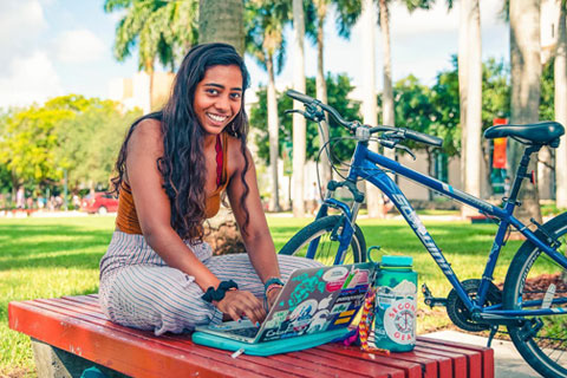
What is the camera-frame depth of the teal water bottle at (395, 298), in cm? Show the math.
Opposite edges: (398, 255), (394, 352)
True size across the line of sight ≈ 33.0 cm
Apparent size = √((398 - 394)² + (352 - 255)²) = 97 px
Focal length ≈ 690 px
Distance from the camera = focal length × true size / apparent size = 690 × 33.0 / 97 = 234.7 cm
